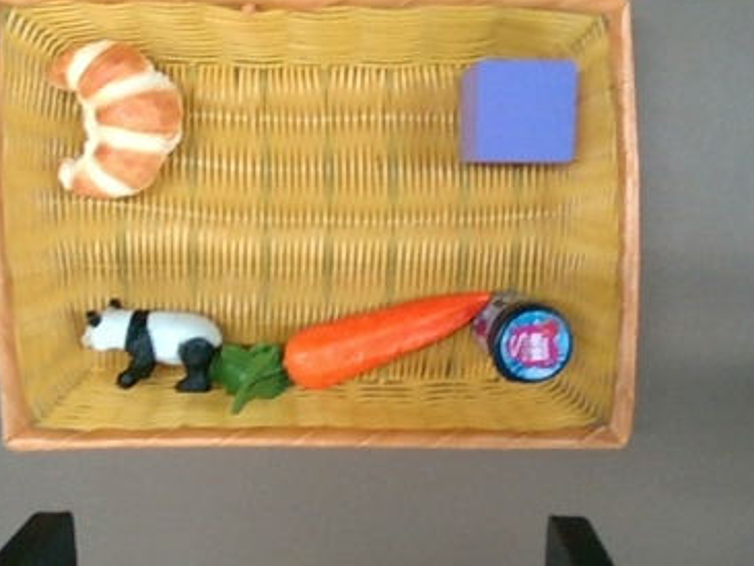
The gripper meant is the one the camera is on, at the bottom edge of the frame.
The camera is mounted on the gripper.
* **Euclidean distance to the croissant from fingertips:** 0.381 m
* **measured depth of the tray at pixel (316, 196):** 0.545 m
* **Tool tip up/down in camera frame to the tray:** up
